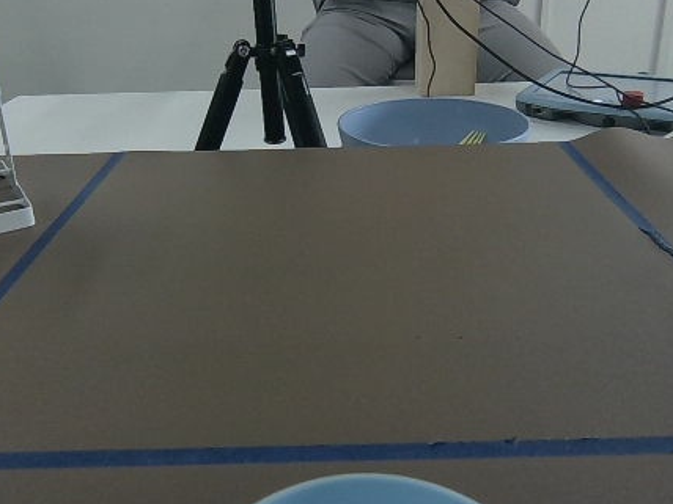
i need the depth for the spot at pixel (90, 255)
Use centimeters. 46.9 cm
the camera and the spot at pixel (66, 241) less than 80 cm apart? Yes
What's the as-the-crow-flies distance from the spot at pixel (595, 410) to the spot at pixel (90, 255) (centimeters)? 31.5 cm
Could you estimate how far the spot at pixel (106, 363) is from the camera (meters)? 0.360 m
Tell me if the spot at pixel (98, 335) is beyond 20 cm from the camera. Yes
